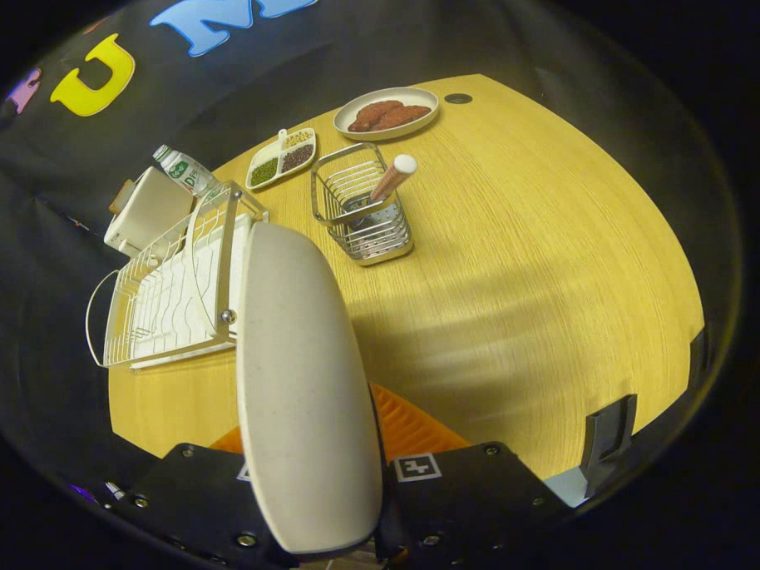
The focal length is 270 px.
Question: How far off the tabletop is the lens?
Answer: 25.3 centimetres

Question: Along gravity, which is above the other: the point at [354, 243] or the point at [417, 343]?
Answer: the point at [354, 243]

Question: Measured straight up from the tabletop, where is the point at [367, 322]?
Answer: 0.0 centimetres

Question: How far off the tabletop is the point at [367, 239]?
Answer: 2.9 centimetres

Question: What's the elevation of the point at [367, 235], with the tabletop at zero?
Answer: 2.7 centimetres

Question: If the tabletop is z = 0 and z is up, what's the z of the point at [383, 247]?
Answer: 2.0 centimetres

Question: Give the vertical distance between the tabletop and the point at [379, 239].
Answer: 2.6 centimetres

